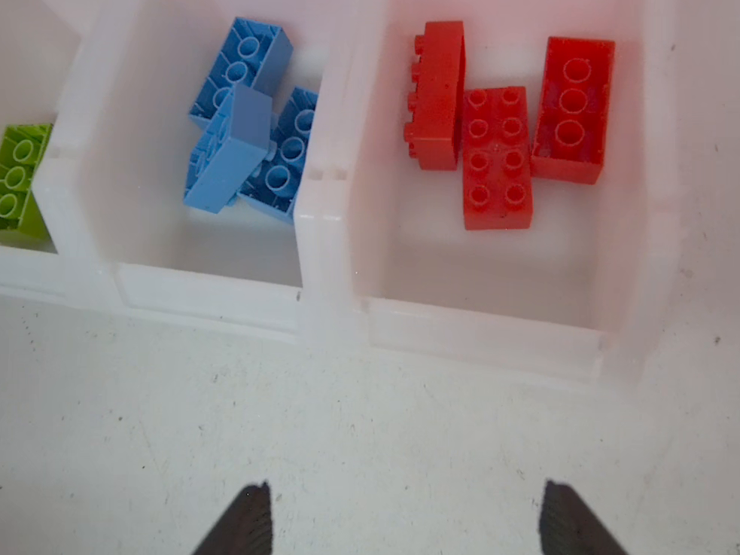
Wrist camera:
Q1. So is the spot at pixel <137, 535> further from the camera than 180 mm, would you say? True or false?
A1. True

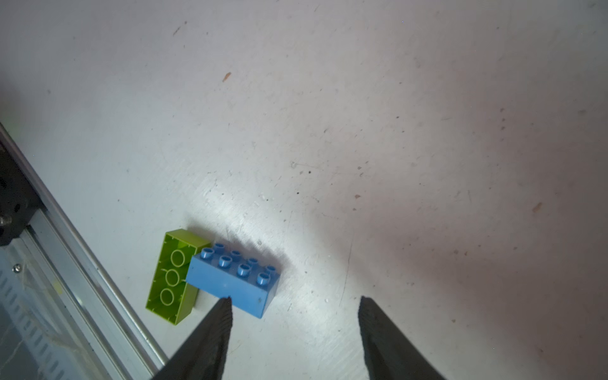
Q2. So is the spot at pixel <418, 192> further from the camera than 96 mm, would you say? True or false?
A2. True

